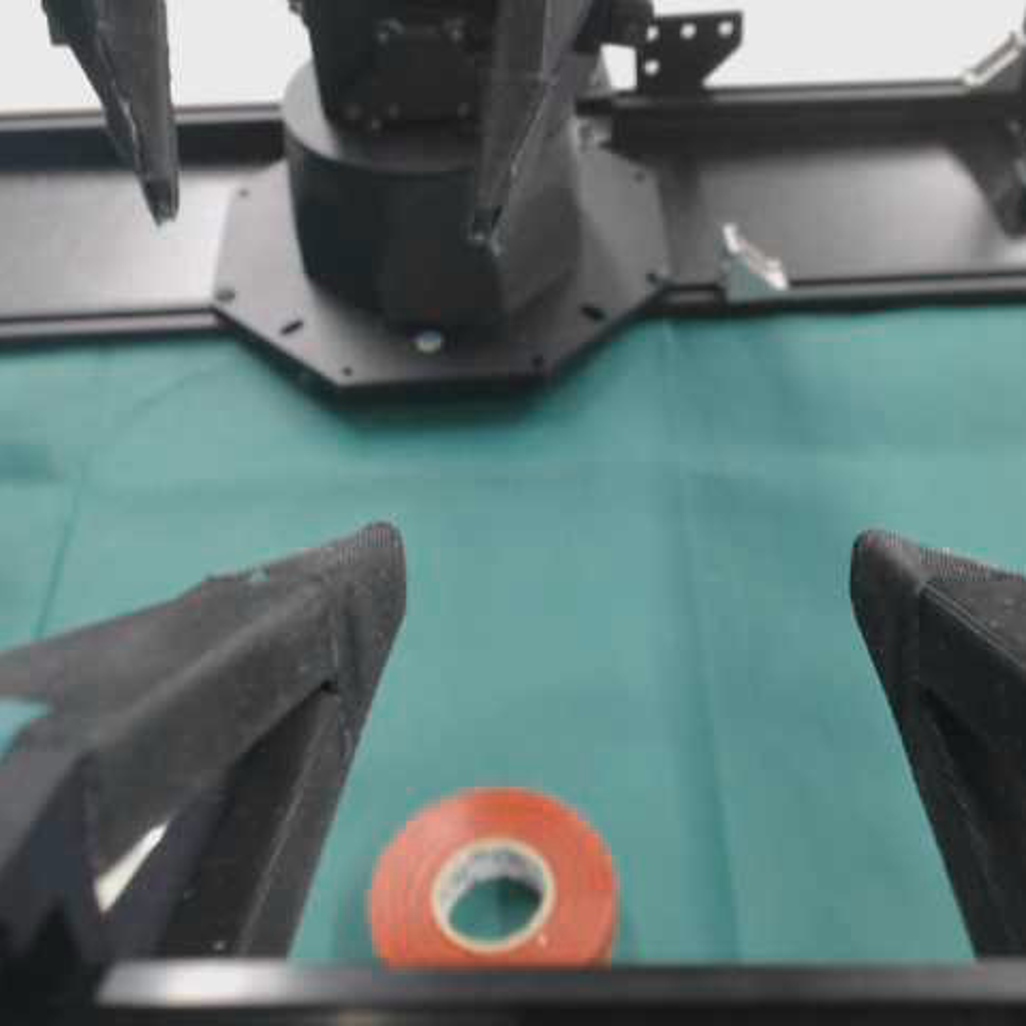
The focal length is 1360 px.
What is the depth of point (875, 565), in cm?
16.0
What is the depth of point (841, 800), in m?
0.466
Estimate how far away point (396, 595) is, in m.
0.162
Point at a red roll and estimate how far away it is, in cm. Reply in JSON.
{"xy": [471, 838], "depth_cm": 43.4}
